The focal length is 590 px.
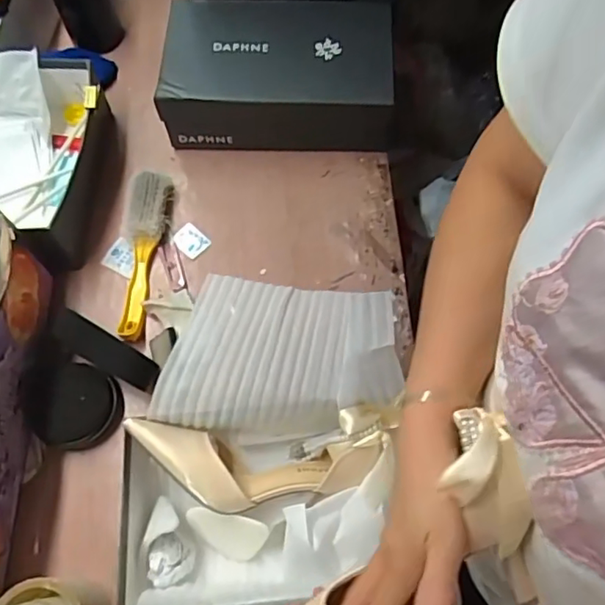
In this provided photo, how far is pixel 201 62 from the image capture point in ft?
2.471

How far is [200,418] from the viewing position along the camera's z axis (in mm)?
584

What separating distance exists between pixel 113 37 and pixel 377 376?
0.667 metres

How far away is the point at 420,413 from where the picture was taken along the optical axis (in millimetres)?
399

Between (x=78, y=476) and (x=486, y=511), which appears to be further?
(x=78, y=476)

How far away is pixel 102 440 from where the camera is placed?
65.9 cm

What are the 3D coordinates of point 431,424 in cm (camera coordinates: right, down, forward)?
(8.6, 8.1, 39.3)

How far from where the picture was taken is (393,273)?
0.729m

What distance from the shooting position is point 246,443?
606 millimetres

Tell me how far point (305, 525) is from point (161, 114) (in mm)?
532

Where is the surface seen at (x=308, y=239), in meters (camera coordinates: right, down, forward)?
(0.008, -0.080, 0.757)

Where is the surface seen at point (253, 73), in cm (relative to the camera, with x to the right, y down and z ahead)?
(-6.2, -29.1, 74.9)

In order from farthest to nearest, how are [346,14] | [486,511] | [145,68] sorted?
[145,68]
[346,14]
[486,511]

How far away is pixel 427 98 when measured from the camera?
118.2 cm

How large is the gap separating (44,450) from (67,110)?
1.529 ft

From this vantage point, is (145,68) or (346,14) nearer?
(346,14)

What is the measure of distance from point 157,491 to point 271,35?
0.579 m

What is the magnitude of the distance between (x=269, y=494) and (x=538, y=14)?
45.1cm

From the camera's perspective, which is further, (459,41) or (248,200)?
(459,41)

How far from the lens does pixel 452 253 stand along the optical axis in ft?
1.305

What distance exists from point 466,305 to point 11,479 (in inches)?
19.40

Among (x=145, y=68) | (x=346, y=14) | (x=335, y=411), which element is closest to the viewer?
(x=335, y=411)

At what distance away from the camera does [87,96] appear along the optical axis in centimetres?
72.5
